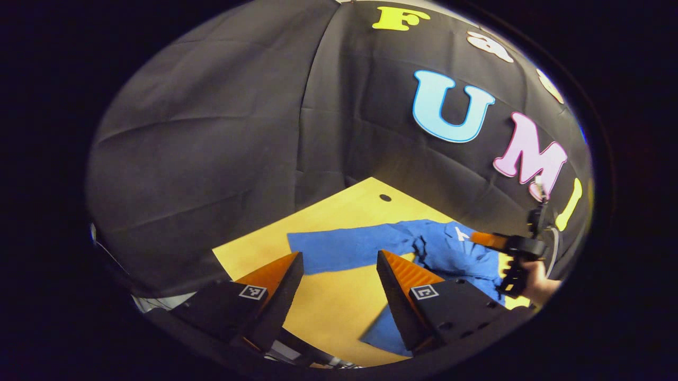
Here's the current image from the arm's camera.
> Who is nearer to the camera, the point at [444, 90] or the point at [264, 297]? Use a full sentence.
Between the point at [264, 297] and the point at [444, 90], the nearer to the camera turns out to be the point at [264, 297].
> Which lies at the greater depth: the point at [453, 106] or the point at [396, 294]? Use a full sentence.
Between the point at [453, 106] and the point at [396, 294], the greater distance from the camera belongs to the point at [453, 106].
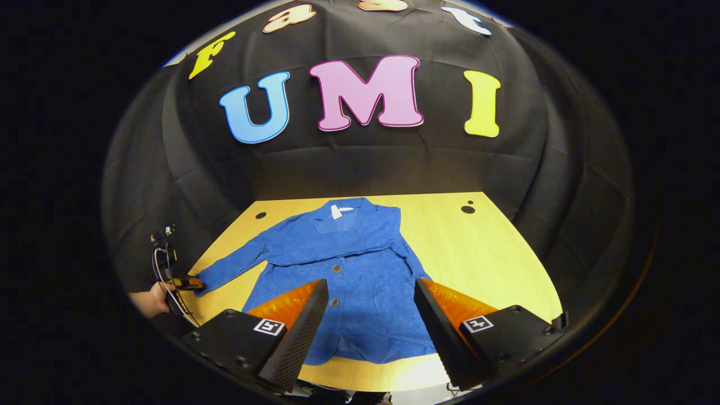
> Who is nearer to the camera, the point at [478, 189] or the point at [480, 212]? Use a full sentence.
Between the point at [480, 212] and the point at [478, 189], the nearer to the camera turns out to be the point at [480, 212].
> Which lies at the greater depth: the point at [445, 126] or the point at [325, 324]? Use a full sentence.
Between the point at [445, 126] and the point at [325, 324], the greater distance from the camera belongs to the point at [445, 126].
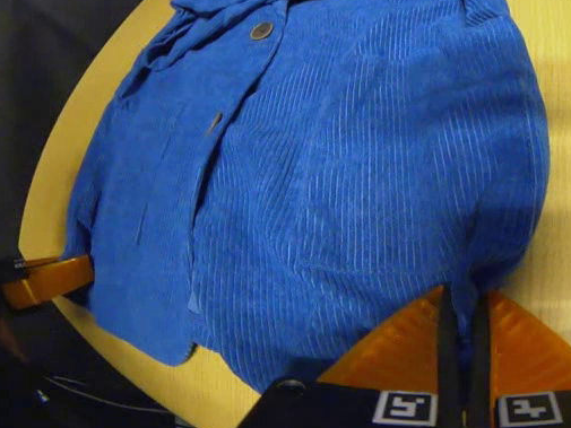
> Who is nearer to the camera, the point at [204, 303] or the point at [386, 165]? Use a full sentence.
Between the point at [386, 165] and the point at [204, 303], the nearer to the camera turns out to be the point at [386, 165].
> Which lies at the greater depth: the point at [413, 113] or the point at [371, 326]? Use a full sentence.
Between the point at [413, 113] and the point at [371, 326], the greater distance from the camera belongs to the point at [413, 113].
